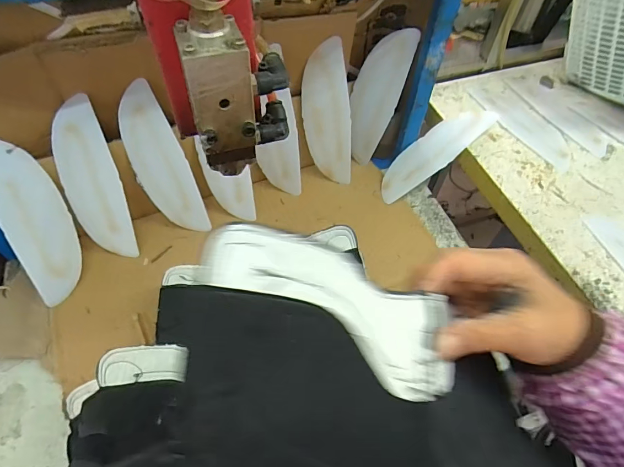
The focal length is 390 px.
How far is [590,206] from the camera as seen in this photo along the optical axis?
0.567 metres

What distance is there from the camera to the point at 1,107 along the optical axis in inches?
18.31

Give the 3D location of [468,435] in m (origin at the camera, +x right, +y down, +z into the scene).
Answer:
(0.093, 0.119, 0.231)

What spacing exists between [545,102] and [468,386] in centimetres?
65.1

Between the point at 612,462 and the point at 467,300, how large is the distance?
141 millimetres

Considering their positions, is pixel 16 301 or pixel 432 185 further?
pixel 432 185

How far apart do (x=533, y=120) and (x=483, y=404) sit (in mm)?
581

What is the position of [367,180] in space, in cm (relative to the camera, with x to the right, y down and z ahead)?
(9.6, -9.0, 67.0)

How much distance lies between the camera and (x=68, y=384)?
472mm

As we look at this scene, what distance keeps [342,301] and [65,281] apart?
0.479 meters

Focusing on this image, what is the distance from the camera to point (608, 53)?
0.633 metres

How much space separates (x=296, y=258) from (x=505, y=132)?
595 mm

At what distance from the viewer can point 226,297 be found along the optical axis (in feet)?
0.580

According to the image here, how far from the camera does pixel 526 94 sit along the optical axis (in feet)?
2.357

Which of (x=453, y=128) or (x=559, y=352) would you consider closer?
(x=559, y=352)

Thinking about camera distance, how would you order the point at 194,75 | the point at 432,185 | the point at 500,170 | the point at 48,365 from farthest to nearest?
the point at 432,185 → the point at 500,170 → the point at 48,365 → the point at 194,75

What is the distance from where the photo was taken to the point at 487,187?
60.0 centimetres

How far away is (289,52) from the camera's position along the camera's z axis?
0.543 meters

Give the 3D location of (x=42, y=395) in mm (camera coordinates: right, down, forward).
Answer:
(-321, 193, 466)

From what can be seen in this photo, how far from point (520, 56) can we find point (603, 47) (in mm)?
167

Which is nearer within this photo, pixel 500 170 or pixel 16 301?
pixel 16 301

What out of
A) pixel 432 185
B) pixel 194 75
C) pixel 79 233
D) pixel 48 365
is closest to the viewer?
pixel 194 75

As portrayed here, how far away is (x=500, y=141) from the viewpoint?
0.642 metres
